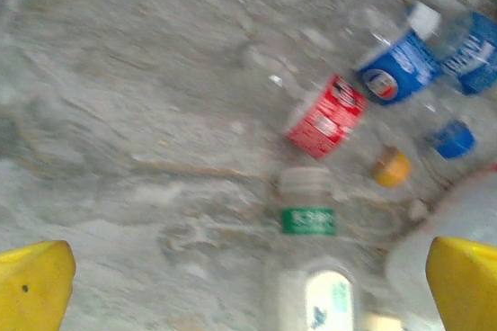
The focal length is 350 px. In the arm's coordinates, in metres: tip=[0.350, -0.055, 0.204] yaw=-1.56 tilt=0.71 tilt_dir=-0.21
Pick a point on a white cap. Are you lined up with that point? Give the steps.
White cap: at (423, 18)
Where the gripper would land if lowered vertically: (202, 229)
Error right in the picture ≈ 0.178 m
Error up in the picture ≈ 0.172 m
Picture right, in the arm's axes = (cos(yaw), sin(yaw)) = (cos(-1.56), sin(-1.56)) = (0.011, -1.000)
Picture up, in the arm's axes = (-sin(yaw), cos(yaw)) = (1.000, 0.011)
Move = error right × picture right + error up × picture up = 0.178 × (0.011, -1.000) + 0.172 × (1.000, 0.011) = (0.174, -0.176) m
Target = tip + move = (0.350, -0.055) + (0.174, -0.176) = (0.524, -0.231) m
Length of the move = √(0.174² + (-0.176)²) = 0.247 m
Lined up (within 0.02 m)? 0.247 ≥ 0.02, so no
